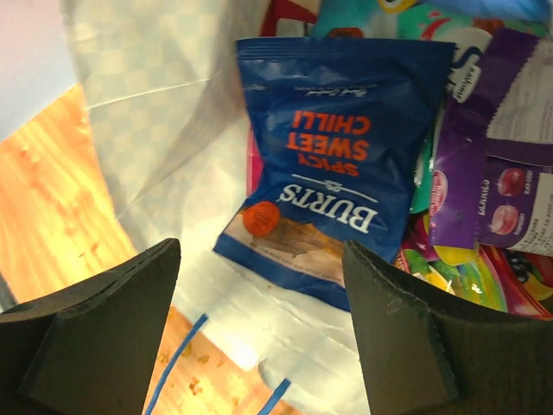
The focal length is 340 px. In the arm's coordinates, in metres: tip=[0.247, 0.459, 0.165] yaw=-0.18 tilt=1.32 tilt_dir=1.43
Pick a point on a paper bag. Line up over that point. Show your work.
Paper bag: at (147, 130)
Spot straight below the gripper: (288, 295)
Offset right in the picture ≈ -0.069 m
Offset up in the picture ≈ 0.077 m
Picture right, in the arm's axes = (cos(yaw), sin(yaw)) = (cos(-0.18), sin(-0.18)) = (0.984, -0.179)
Picture up, in the arm's axes = (-sin(yaw), cos(yaw)) = (0.179, 0.984)
Move = offset right × picture right + offset up × picture up = -0.069 × (0.984, -0.179) + 0.077 × (0.179, 0.984) = (-0.054, 0.088) m
Target = tip + move = (0.247, 0.459) + (-0.054, 0.088) = (0.193, 0.547) m
Distance to move = √((-0.054)² + 0.088²) = 0.103 m
Lined up before moving (within 0.02 m)? 0.103 ≥ 0.02, so no
